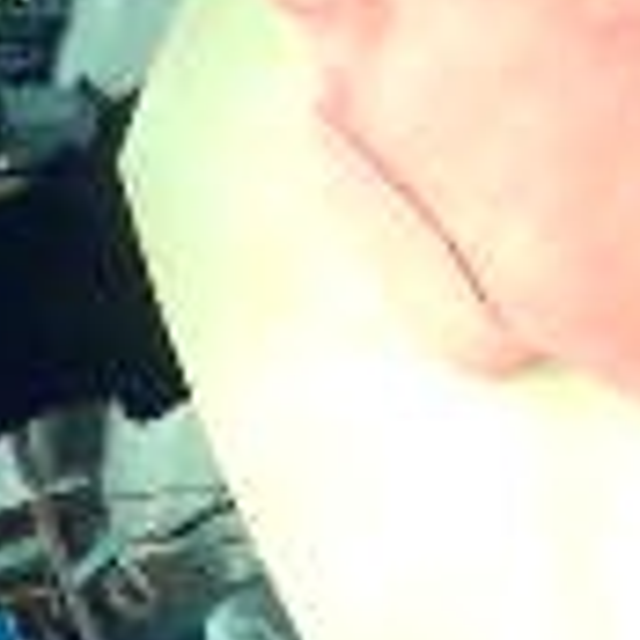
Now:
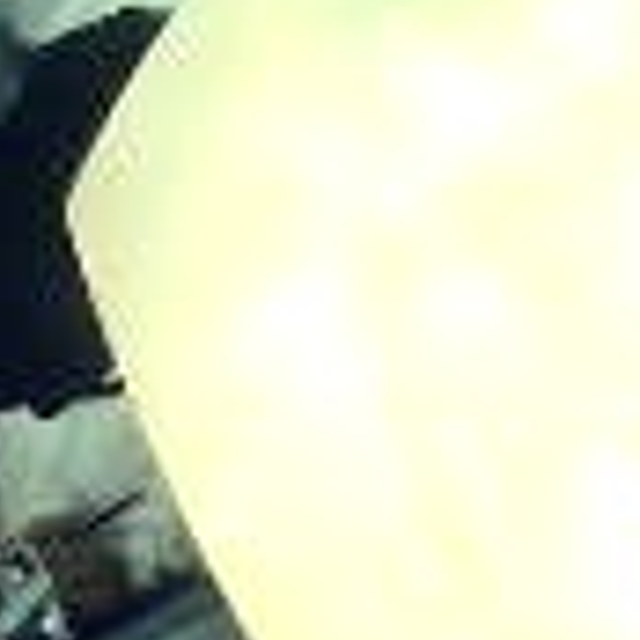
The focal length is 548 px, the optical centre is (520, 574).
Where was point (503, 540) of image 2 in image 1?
[337, 211]
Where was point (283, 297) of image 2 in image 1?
[228, 132]
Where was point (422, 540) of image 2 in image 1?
[296, 249]
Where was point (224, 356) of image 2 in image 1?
[199, 195]
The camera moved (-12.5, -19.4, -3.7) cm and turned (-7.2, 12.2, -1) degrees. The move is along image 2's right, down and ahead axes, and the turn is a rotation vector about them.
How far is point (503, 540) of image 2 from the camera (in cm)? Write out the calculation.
In image 1: (337, 211)
Lens distortion: too large to triangulate
Depth by eye ~ 22.2 cm
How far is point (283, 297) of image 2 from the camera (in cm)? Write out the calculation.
In image 1: (228, 132)
Lens distortion: too large to triangulate
Depth by eye ~ 22.0 cm
